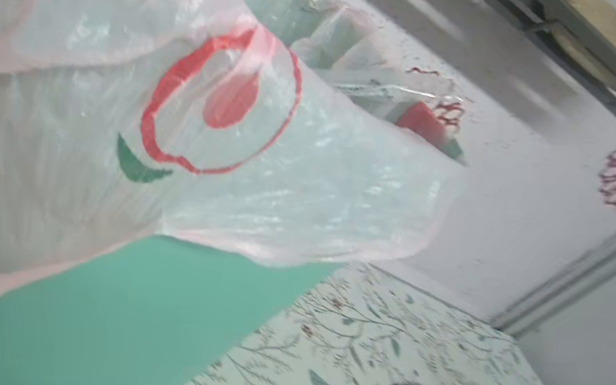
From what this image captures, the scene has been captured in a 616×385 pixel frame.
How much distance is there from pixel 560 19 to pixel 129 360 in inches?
18.12

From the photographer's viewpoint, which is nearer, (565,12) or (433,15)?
(565,12)

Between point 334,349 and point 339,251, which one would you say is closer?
point 339,251

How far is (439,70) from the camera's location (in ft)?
2.164

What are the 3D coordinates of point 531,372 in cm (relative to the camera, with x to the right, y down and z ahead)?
(31.1, 24.4, 91.2)

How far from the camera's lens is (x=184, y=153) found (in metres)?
0.135

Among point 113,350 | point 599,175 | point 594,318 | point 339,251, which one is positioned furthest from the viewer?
point 594,318

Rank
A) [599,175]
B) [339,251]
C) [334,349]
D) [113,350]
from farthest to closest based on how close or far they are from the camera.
1. [599,175]
2. [334,349]
3. [113,350]
4. [339,251]

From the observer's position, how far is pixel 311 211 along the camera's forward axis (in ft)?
0.528

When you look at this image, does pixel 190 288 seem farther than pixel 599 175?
No

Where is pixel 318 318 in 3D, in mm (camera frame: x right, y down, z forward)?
(3, 124, 578)

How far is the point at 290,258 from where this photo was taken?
0.541ft

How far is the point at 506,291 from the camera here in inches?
38.73

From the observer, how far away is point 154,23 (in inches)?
4.66

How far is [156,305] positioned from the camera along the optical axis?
209 millimetres

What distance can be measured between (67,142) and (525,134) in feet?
2.384

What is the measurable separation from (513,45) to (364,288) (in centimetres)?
32.8

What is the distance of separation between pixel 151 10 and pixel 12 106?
0.055m

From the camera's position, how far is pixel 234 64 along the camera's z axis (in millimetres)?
129

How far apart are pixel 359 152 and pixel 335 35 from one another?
188 millimetres

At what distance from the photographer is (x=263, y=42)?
0.130 metres

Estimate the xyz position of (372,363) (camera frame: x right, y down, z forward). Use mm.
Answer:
(58, 168, 601)
